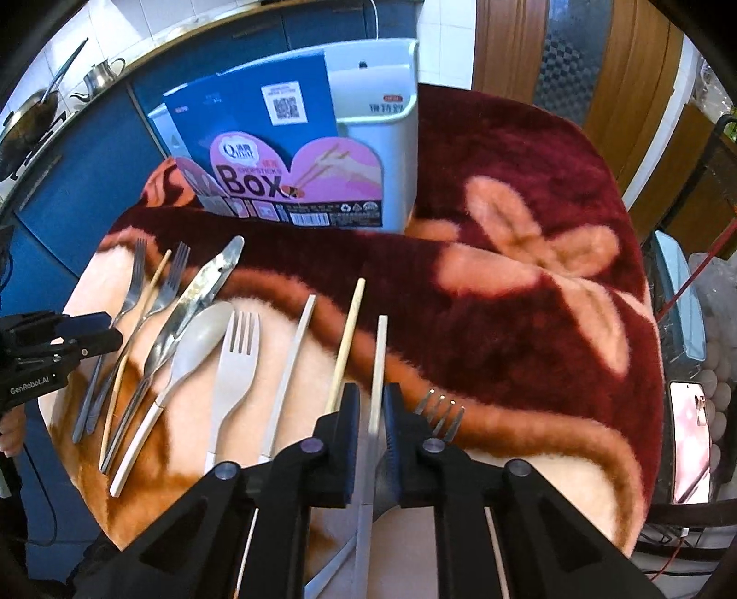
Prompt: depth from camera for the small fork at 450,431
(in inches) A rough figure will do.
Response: roughly 5 in

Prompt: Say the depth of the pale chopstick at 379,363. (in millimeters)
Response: roughly 131 mm

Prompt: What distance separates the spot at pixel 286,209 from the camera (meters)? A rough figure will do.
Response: roughly 0.17 m

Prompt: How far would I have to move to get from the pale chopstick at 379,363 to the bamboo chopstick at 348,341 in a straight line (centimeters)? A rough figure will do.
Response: roughly 2 cm

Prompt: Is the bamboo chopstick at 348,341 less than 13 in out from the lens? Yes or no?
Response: yes

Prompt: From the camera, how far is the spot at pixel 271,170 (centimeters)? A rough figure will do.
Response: roughly 14 cm

